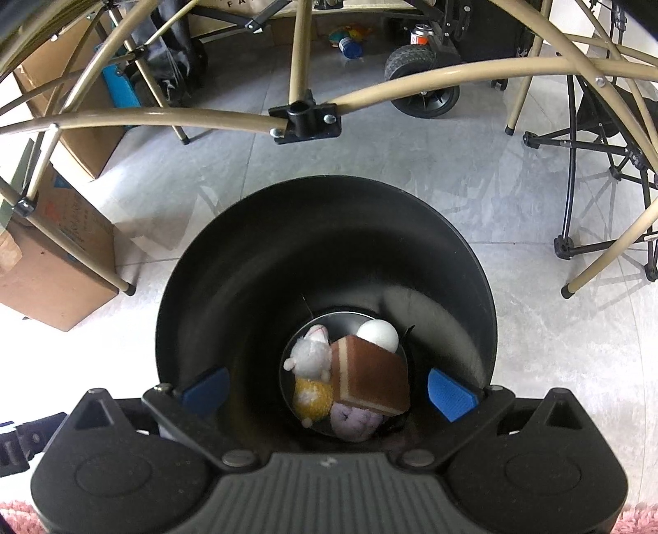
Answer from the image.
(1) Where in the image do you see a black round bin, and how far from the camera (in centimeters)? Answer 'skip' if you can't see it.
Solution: 230,296, 24.9 cm
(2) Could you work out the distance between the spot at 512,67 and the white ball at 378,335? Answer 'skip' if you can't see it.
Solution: 32.5 cm
